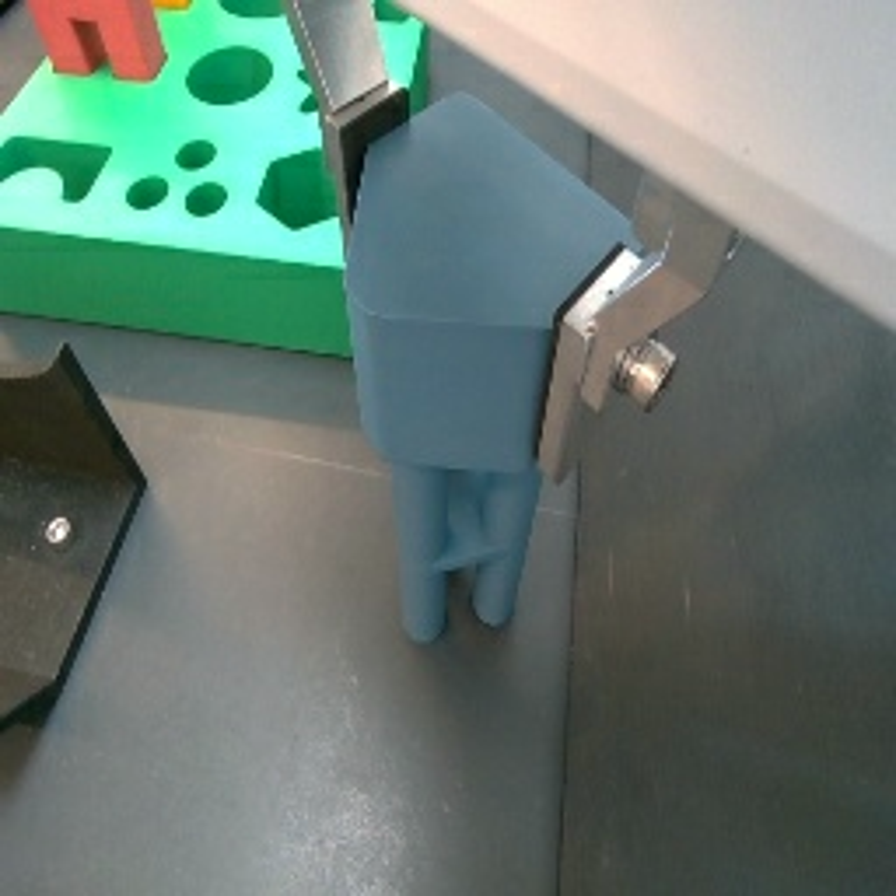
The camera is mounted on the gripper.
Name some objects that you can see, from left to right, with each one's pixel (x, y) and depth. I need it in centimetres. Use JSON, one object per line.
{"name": "black plastic bracket", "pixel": [71, 488], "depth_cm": 25.5}
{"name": "green board with holes", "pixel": [197, 197], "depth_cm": 28.8}

